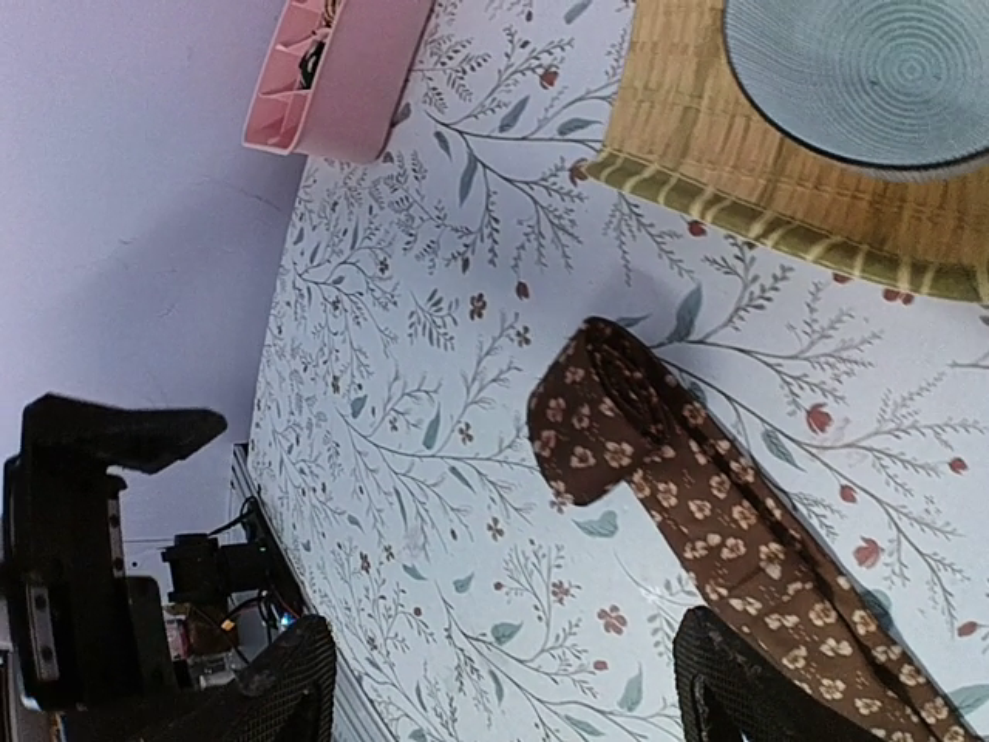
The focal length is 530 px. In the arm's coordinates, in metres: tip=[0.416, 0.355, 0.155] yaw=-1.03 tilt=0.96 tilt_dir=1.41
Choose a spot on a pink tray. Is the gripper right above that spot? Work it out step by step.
Pink tray: pixel (333, 70)
Where the gripper would land: (756, 522)
Error right in the image ≈ -0.255 m
Error up in the image ≈ 0.321 m
Image right, in the arm's axes = (cos(yaw), sin(yaw)) = (cos(-1.03), sin(-1.03)) = (0.515, -0.857)
Image up, in the arm's axes = (-sin(yaw), cos(yaw)) = (0.857, 0.515)
Move = error right × image right + error up × image up = -0.255 × (0.515, -0.857) + 0.321 × (0.857, 0.515) = (0.144, 0.384) m
New position = tip + move = (0.416, 0.355) + (0.144, 0.384) = (0.560, 0.739) m
Distance to move = √(0.144² + 0.384²) = 0.410 m
Lined up (within 0.02 m)? 0.410 ≥ 0.02, so no
